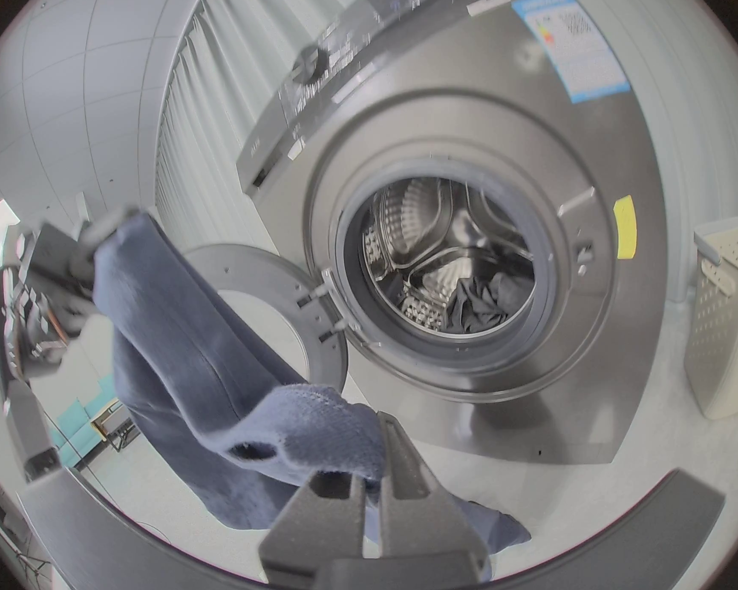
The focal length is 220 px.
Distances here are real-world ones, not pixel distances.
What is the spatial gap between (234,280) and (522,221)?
1.382 feet

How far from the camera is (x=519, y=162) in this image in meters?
0.17

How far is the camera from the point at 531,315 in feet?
0.75

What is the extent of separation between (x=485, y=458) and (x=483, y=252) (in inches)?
19.74

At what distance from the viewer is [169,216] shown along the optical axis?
7.573 ft

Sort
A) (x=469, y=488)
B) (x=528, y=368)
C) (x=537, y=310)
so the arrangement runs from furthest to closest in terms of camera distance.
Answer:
(x=469, y=488), (x=528, y=368), (x=537, y=310)

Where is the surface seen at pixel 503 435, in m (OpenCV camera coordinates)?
(0.265, 0.275, 0.346)

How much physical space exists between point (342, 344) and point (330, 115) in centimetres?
37.8

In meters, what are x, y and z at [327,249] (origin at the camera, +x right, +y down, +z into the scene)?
(-0.074, -0.080, 0.382)

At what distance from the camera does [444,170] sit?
0.683ft

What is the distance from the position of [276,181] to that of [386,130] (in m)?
0.22

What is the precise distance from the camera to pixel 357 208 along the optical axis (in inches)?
11.67

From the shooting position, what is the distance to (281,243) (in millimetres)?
430

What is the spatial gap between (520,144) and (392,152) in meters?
0.14

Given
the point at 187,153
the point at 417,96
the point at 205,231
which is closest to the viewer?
the point at 417,96

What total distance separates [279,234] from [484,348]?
1.417ft

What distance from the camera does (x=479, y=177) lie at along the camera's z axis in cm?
19.3

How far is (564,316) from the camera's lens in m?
0.20

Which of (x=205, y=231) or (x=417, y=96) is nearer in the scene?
(x=417, y=96)

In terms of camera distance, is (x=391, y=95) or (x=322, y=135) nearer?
(x=391, y=95)

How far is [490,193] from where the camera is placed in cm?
19.5

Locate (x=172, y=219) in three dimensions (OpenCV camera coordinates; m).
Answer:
(-2.674, -1.033, 2.287)

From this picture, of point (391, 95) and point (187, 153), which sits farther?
point (187, 153)
